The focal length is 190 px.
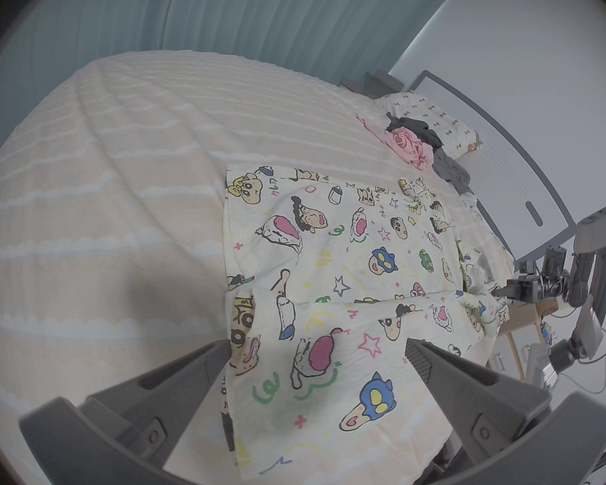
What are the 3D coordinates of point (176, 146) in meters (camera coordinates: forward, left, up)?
(0.217, 0.176, 0.133)

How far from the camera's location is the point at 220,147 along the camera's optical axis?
0.811 ft

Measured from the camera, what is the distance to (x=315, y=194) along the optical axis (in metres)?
0.256

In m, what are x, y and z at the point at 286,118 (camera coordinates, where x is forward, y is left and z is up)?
(0.389, 0.041, 0.286)

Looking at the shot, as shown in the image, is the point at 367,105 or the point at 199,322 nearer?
the point at 199,322

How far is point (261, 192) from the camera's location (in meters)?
0.220

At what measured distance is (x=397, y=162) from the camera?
517mm

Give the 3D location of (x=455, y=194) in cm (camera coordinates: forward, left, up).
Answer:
(64.8, -65.9, 21.8)

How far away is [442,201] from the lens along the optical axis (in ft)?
1.688

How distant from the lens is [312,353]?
0.128m

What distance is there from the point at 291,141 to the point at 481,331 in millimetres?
518

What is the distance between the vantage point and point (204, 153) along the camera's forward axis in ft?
0.734

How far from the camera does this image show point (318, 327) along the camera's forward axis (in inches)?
5.64

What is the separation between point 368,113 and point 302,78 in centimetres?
35.8

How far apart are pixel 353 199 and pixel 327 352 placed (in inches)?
9.25

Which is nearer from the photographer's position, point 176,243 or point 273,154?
point 176,243

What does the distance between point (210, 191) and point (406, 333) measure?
0.272 metres

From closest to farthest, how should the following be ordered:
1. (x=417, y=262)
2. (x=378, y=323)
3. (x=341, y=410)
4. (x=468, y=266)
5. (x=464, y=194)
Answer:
1. (x=341, y=410)
2. (x=378, y=323)
3. (x=417, y=262)
4. (x=468, y=266)
5. (x=464, y=194)

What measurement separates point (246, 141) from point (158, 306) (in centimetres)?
26.4

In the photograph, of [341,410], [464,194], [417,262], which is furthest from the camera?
[464,194]

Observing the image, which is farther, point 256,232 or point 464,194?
point 464,194

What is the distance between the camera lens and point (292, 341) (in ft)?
0.419

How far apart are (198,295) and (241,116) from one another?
0.349 meters
